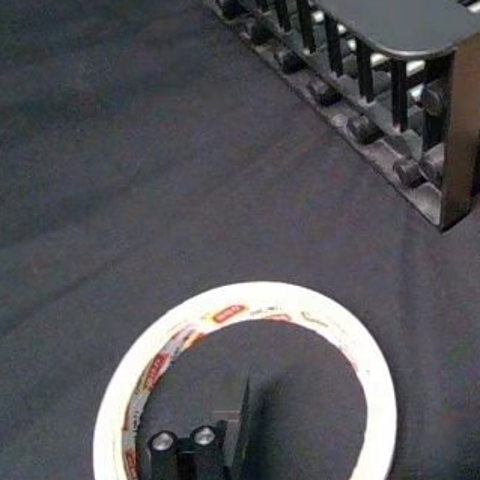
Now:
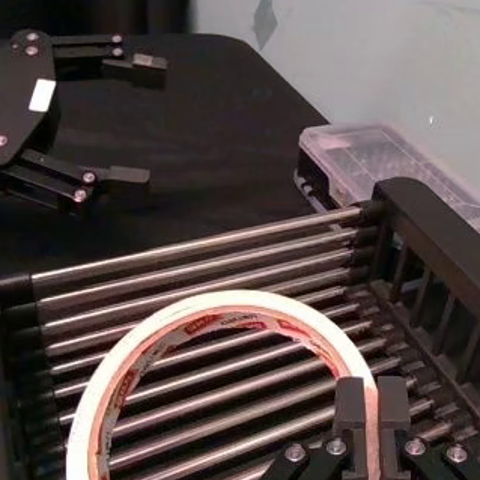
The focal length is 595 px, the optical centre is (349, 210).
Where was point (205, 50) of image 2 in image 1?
out of view
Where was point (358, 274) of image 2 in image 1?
out of view
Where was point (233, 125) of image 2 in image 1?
out of view
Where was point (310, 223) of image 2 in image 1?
out of view
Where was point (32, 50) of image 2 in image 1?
out of view
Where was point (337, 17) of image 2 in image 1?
out of view
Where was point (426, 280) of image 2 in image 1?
out of view
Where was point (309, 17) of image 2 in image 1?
out of view
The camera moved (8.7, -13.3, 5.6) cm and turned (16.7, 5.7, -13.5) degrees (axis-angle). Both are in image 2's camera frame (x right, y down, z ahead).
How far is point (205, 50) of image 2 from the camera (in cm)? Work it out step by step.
Same point in image 1: out of view, so can't triangulate
Depth ≈ 74.3 cm
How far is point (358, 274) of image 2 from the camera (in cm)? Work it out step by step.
Same point in image 1: out of view, so can't triangulate
Depth ≈ 38.2 cm
